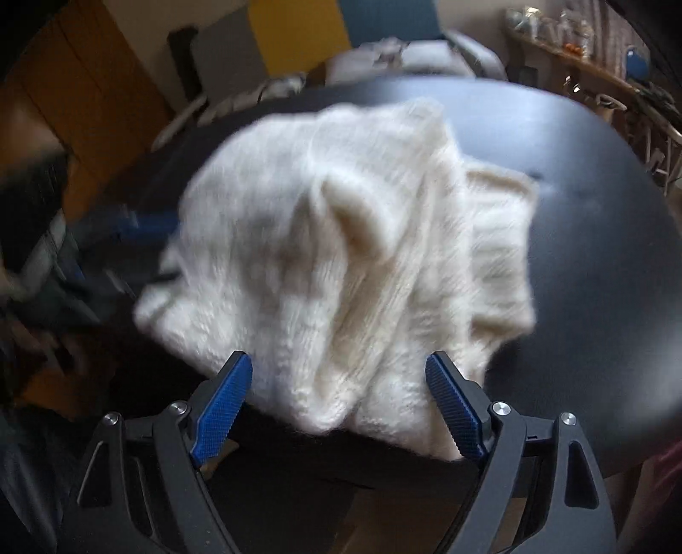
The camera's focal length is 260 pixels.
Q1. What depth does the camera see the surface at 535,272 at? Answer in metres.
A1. Close to 0.13m.

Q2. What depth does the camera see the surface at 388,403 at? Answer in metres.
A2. Close to 0.10m.

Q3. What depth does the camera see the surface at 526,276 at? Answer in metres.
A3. Close to 0.13m.

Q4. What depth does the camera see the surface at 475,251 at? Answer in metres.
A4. Close to 0.13m.

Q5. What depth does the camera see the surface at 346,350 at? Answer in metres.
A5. Close to 0.11m.

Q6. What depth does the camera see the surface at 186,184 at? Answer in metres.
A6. Close to 0.30m.

